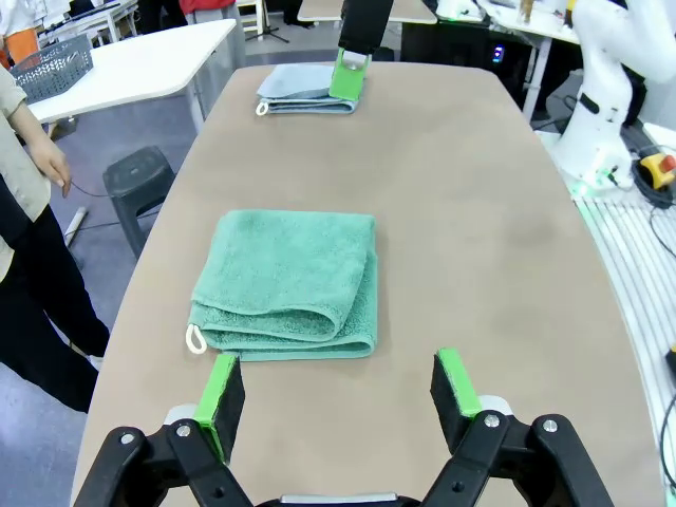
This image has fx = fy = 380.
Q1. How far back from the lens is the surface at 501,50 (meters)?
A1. About 2.172 meters.

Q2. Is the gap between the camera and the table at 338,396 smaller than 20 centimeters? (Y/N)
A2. N.

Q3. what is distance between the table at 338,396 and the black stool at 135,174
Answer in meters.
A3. About 1.333 meters.

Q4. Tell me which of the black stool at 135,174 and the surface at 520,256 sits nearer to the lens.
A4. The surface at 520,256.

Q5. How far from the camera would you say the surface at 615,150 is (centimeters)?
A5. About 65.2 centimeters.

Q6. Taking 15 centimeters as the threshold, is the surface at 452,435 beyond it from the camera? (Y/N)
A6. N.

